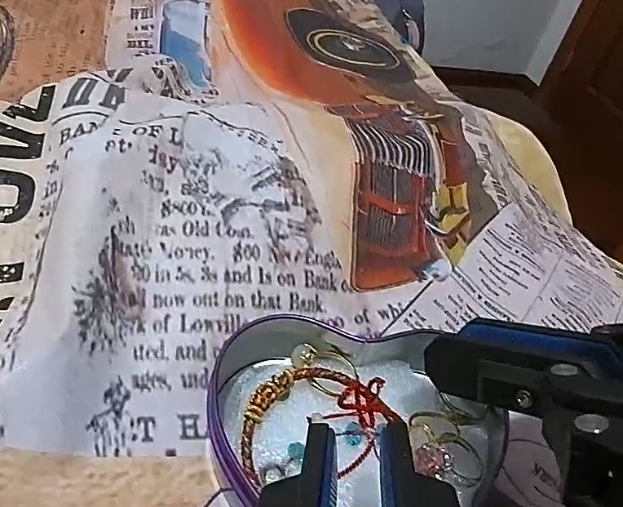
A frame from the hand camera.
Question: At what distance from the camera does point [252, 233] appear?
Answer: roughly 21.5 centimetres

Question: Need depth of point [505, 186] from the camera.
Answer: roughly 32.4 centimetres

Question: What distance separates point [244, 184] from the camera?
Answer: roughly 22.9 centimetres

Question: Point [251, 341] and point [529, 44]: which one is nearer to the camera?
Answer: point [251, 341]

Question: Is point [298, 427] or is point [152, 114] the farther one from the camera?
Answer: point [152, 114]

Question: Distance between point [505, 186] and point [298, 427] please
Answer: roughly 24.1 centimetres

